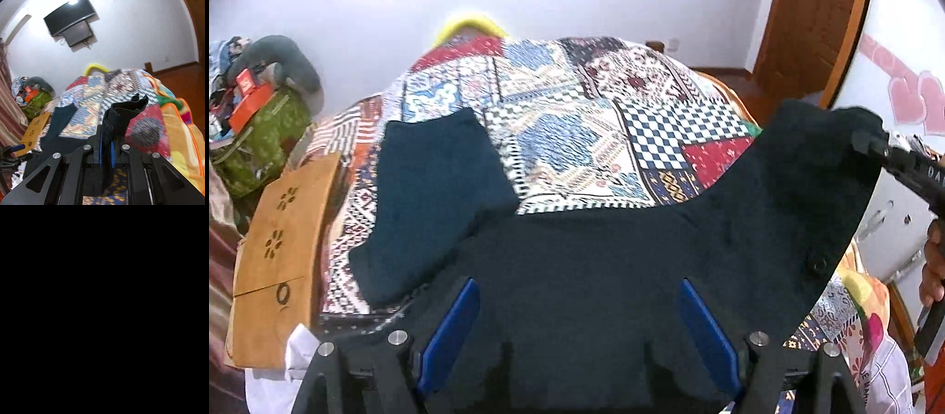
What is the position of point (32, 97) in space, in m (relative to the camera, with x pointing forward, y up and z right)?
(1.344, 0.085, -1.177)

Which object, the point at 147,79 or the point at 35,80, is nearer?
the point at 147,79

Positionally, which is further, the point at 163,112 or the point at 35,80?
the point at 35,80

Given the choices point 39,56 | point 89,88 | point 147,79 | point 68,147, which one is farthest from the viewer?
point 39,56

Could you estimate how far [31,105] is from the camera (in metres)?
1.378

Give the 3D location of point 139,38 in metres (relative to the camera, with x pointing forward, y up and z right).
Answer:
(1.195, 0.985, 0.565)

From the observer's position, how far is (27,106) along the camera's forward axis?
1.396m

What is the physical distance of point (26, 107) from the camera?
4.590 feet

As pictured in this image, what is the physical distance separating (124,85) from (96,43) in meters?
1.105

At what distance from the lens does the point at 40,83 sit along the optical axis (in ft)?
4.869

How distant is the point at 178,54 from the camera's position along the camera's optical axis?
1.242 m

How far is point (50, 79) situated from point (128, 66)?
141.6 cm

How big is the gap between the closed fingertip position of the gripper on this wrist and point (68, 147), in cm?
24.6

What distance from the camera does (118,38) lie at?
121.7 cm

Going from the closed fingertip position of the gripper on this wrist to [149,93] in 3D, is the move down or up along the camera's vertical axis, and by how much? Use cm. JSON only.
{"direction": "up", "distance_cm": 8.1}

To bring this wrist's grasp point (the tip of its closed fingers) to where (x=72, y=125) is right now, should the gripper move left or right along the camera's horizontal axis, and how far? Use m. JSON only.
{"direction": "left", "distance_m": 0.142}

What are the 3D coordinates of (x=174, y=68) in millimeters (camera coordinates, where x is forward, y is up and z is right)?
(1404, 655, 1378)

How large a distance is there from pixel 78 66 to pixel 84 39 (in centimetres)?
46.2

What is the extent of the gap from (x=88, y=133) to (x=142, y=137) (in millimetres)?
209

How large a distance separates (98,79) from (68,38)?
97.4cm

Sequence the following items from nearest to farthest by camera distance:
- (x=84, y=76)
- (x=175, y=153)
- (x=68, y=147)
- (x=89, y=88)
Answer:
(x=175, y=153) → (x=68, y=147) → (x=89, y=88) → (x=84, y=76)

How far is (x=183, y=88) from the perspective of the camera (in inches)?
40.86

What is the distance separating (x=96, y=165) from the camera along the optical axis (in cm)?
6.9

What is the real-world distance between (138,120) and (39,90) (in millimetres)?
1777

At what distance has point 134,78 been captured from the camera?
0.523m

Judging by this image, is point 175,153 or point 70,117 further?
point 70,117

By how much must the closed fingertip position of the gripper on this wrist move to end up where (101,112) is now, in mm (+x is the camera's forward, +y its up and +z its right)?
(319, -7, -9)
